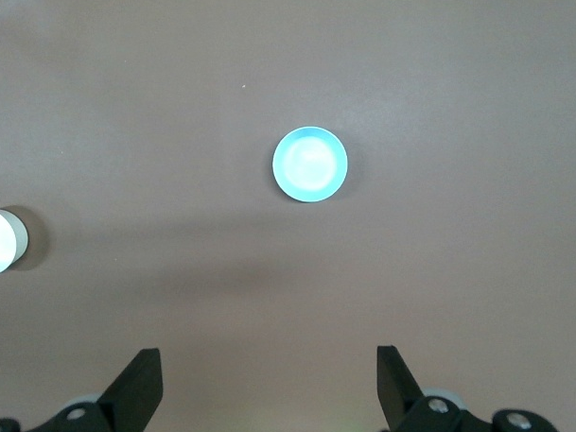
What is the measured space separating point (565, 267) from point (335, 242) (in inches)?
16.37

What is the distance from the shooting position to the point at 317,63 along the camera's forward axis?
0.610 meters

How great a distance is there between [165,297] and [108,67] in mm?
415

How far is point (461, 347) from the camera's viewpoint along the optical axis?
2.205 ft

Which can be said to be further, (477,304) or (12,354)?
(12,354)

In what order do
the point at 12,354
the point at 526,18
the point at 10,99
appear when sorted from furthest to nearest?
1. the point at 12,354
2. the point at 10,99
3. the point at 526,18

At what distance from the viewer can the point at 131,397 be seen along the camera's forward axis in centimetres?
12.2

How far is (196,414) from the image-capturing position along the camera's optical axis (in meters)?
0.713

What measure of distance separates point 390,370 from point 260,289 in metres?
0.558

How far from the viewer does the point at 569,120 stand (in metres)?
0.606

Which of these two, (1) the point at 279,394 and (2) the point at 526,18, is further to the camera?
(1) the point at 279,394

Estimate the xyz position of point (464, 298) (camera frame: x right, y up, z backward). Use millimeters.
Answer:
(323, -150, -658)

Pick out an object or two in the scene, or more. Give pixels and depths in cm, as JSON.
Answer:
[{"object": "white bowl", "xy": [0, 240], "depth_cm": 61.2}, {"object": "blue bowl", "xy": [310, 164], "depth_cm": 62.7}]

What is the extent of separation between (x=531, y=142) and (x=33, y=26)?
86.3 cm

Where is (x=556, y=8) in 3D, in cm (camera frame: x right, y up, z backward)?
(43.3, 33.4, -58.3)

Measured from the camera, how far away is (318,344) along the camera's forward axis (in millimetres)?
682

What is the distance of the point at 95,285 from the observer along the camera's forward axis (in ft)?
2.240

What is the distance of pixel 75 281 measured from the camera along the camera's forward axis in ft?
2.241
